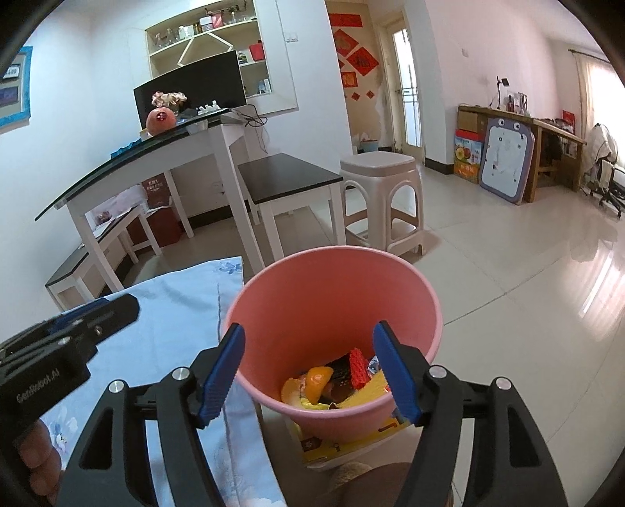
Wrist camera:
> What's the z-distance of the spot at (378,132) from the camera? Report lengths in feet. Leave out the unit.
9.3
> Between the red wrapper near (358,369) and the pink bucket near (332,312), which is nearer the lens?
red wrapper
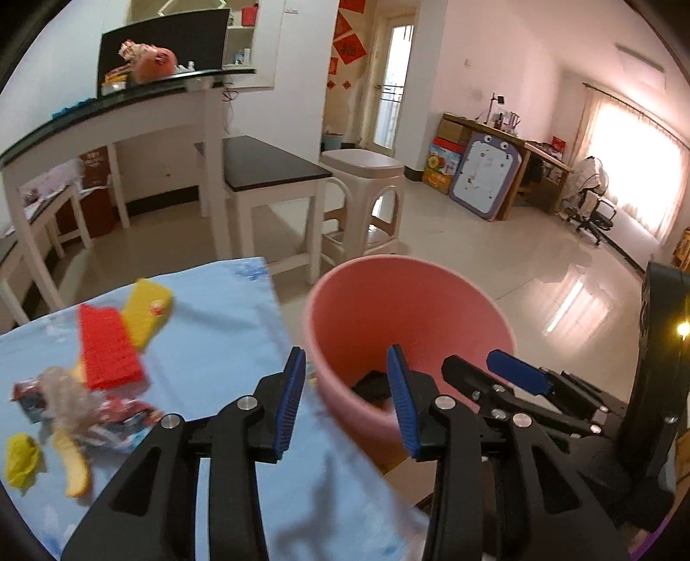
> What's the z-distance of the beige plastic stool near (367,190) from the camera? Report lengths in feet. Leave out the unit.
2.9
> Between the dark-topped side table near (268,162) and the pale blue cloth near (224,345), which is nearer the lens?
pale blue cloth
